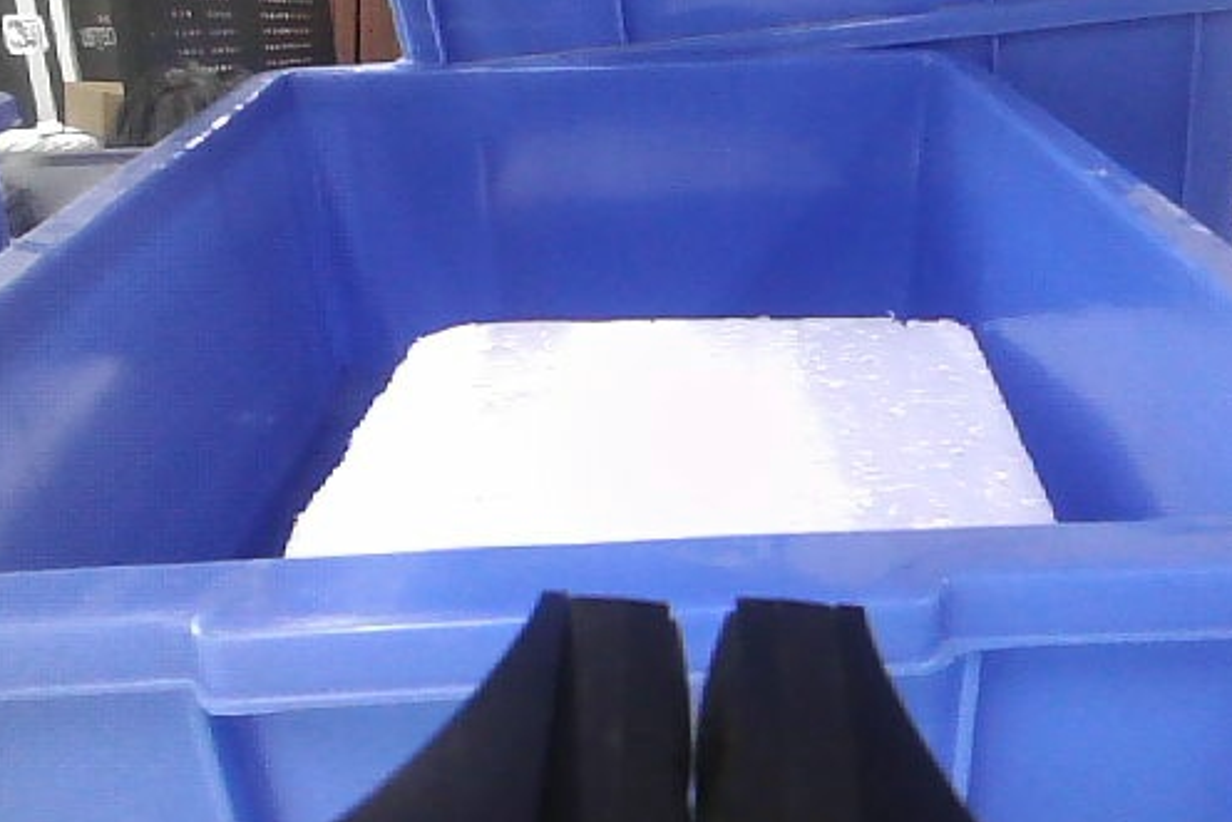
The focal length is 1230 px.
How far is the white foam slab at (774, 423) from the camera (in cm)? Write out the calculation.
True size: about 24.2 cm
Opposite edges: (349, 442), (1009, 413)
Size in the image = sqrt((1009 - 349)^2 + (442 - 413)^2) = 661 px
Depth = focal length * true size / size in the image = 1230 * 24.2 / 661 = 45.0 cm
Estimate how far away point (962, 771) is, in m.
0.229
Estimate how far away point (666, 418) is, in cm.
45.9
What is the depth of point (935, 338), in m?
0.512
